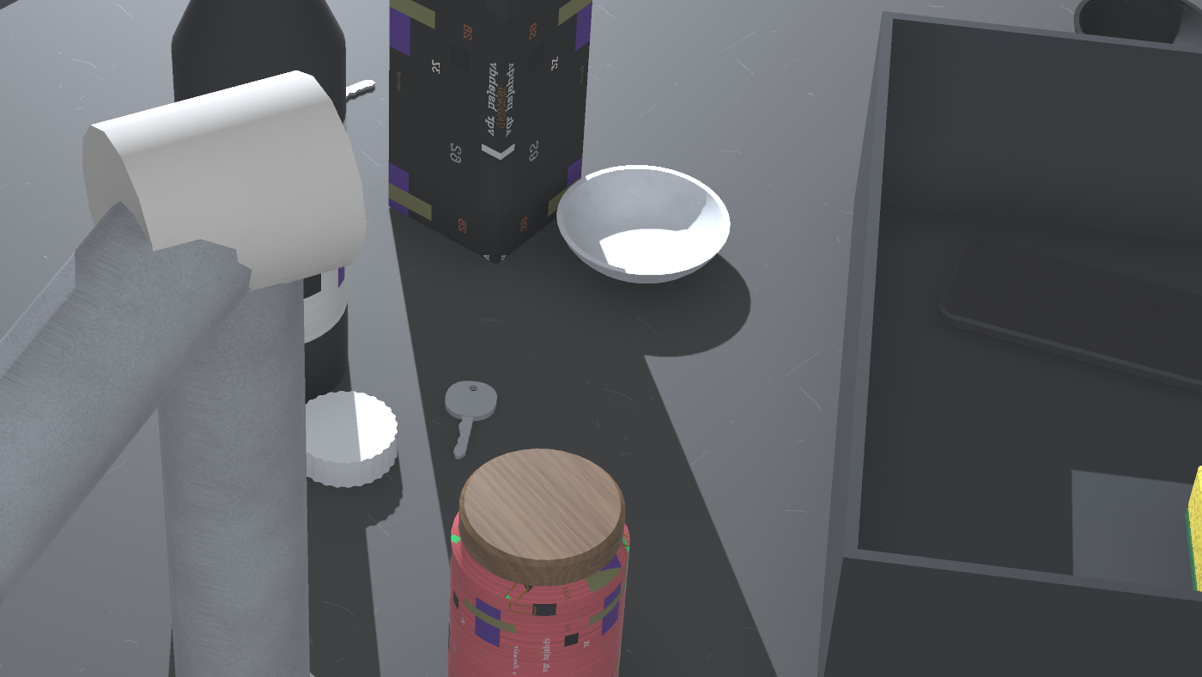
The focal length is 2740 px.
the key seen at (469, 408) depth: 1.30 metres
closer one (the jar seen at (537, 569), the bowl seen at (643, 222)): the jar
range to pixel (63, 414): 0.76 metres
